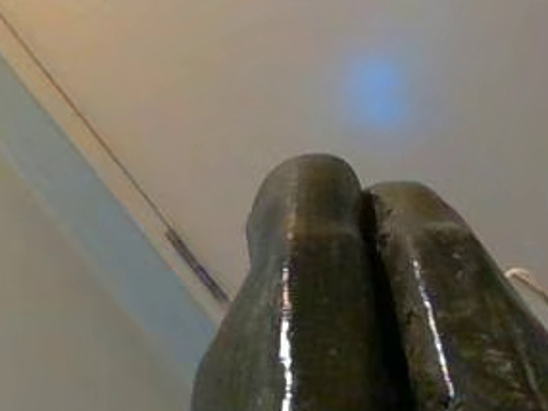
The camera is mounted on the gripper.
the spot at 64,137 z-depth (millimeters): 1117
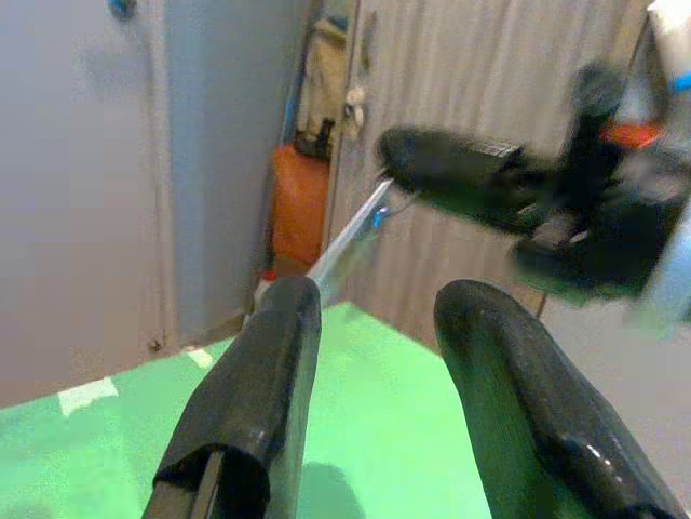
the spot at 270,386 z-depth (millimeters): 62
